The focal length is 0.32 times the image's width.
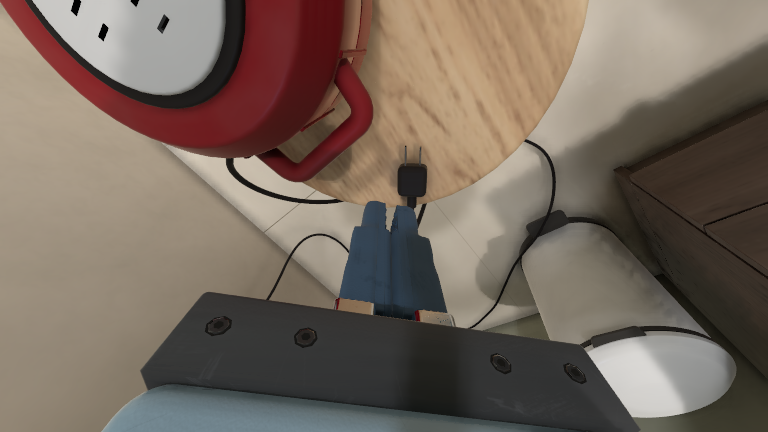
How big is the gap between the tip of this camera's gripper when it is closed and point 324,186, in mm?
143

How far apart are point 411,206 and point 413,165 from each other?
38 mm

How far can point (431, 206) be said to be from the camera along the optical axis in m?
0.780

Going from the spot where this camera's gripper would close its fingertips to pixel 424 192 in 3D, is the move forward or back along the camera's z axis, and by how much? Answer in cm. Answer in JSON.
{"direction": "forward", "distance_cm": 8.6}

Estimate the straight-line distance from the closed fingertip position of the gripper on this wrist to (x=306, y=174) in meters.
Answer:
0.071

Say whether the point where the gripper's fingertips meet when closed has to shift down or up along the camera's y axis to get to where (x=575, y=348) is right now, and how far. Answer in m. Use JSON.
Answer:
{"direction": "down", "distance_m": 0.028}

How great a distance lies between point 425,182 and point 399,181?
0.074 ft

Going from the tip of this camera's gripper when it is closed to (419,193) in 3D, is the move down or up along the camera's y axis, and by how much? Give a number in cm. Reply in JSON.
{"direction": "up", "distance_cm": 2.5}

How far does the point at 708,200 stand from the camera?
17.35 inches

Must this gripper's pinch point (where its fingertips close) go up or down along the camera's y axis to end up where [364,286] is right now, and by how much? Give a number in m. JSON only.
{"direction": "down", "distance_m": 0.017}

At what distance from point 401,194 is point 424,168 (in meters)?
0.030

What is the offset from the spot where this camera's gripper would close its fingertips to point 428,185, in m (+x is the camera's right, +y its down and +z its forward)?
(0.041, -0.034, 0.105)

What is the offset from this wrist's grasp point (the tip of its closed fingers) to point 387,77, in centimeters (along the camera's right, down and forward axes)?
(0.1, -11.6, 6.4)

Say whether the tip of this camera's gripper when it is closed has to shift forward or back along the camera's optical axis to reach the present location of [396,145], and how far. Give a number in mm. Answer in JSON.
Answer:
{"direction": "forward", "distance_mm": 91}

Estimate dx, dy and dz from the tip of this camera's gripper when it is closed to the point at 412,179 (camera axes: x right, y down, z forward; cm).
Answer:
(2.3, -3.7, 8.2)

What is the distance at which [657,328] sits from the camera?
442 mm

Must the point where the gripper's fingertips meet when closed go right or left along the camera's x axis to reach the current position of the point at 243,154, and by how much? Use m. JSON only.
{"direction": "left", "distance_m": 0.091}

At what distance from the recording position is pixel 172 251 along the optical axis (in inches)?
27.26

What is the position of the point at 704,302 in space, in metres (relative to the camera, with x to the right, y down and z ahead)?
(0.708, 0.191, 0.602)

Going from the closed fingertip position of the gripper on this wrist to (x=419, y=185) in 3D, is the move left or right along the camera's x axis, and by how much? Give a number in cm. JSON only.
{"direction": "right", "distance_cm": 2.9}
